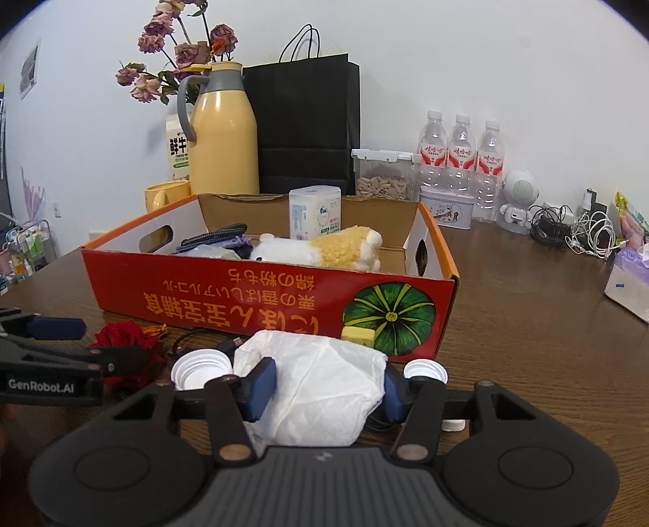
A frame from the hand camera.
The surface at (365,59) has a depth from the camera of 20.4 inches.
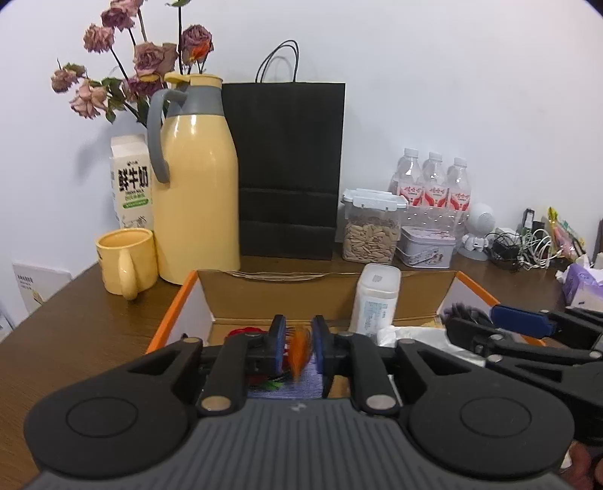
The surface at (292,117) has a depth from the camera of 17.8 inches.
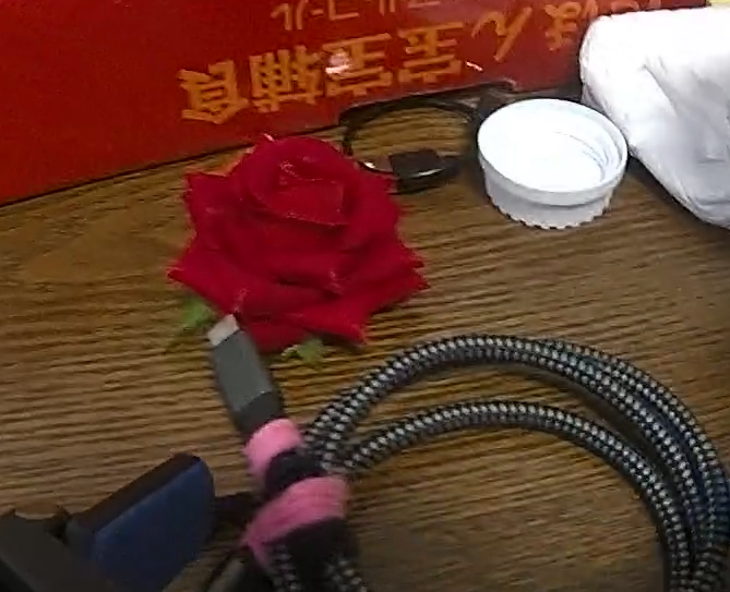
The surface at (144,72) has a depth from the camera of 8.6 inches.
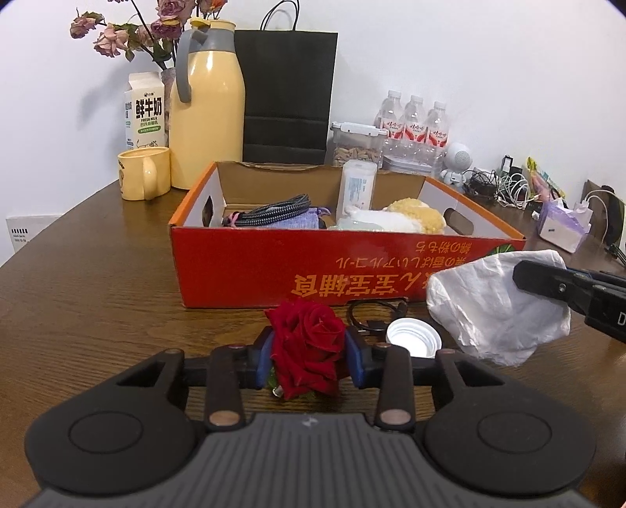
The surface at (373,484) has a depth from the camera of 1.6 inches.
